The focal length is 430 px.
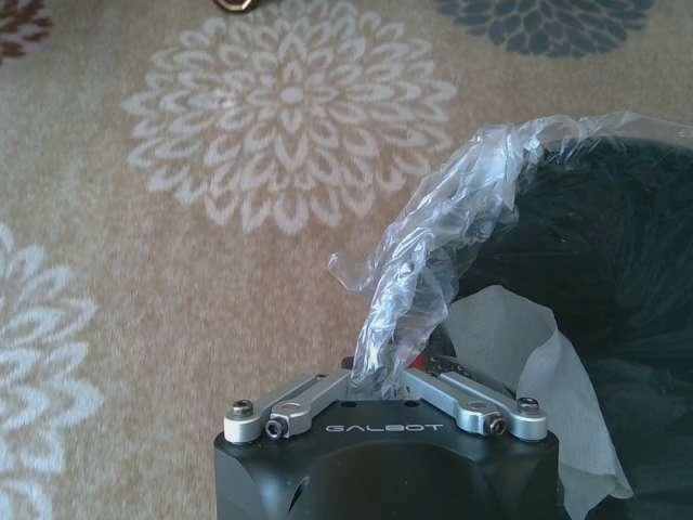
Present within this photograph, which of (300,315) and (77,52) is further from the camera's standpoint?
(77,52)

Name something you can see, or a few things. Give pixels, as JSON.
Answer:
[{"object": "white tissue", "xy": [509, 342]}]

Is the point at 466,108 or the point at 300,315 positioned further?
the point at 466,108

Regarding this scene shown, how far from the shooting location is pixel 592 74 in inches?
24.28

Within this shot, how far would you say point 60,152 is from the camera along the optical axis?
54.0 centimetres

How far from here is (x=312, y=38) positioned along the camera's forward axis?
0.644 meters

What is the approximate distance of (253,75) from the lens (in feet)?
1.990

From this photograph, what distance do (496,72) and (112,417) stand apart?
64.8cm

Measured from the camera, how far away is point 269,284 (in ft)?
1.520

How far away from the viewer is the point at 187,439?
39.2cm

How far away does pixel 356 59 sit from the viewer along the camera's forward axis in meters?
0.624

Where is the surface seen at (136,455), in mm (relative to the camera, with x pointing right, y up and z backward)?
(-193, -173, -386)

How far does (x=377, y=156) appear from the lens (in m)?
0.544

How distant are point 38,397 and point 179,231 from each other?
213mm

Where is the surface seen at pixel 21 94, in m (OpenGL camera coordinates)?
(-0.451, 0.236, -0.583)

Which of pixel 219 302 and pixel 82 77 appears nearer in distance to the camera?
pixel 219 302

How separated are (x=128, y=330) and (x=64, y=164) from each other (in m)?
0.253

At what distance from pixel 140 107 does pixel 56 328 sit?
0.313 meters
